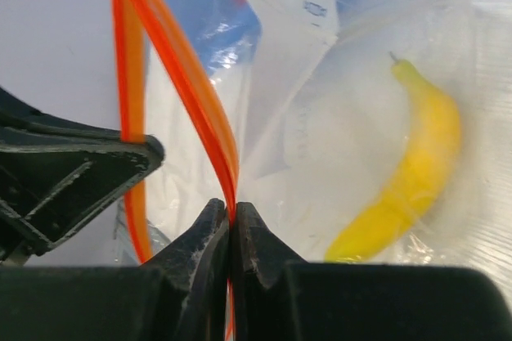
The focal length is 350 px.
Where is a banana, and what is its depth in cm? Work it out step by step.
Location: (401, 204)
Edge pixels: (375, 255), (432, 84)
Size in the image = sqrt((432 - 375)**2 + (255 - 84)**2) = 180 px
Real size ~ 15.7 cm
Distance = focal length * real size / size in the image = 350 * 15.7 / 180 = 30.5 cm
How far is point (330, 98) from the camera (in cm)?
35.7
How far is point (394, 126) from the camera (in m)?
0.317
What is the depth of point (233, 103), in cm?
38.7
